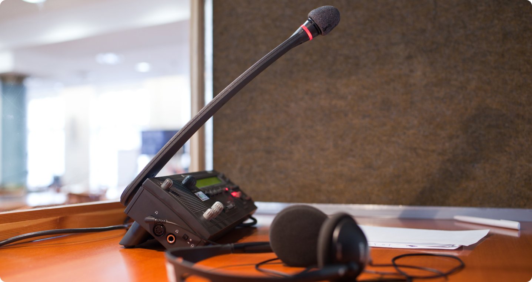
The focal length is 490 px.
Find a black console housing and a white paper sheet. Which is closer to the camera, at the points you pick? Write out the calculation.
Black console housing: at (185, 209), depth ≈ 66.4 cm
White paper sheet: at (420, 237), depth ≈ 73.4 cm
Comparison: 66.4 < 73.4
Answer: black console housing
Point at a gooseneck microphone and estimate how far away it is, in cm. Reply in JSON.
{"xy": [301, 36], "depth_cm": 73.1}
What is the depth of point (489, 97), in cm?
95.9
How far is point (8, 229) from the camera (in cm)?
74.3
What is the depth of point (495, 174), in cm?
95.7
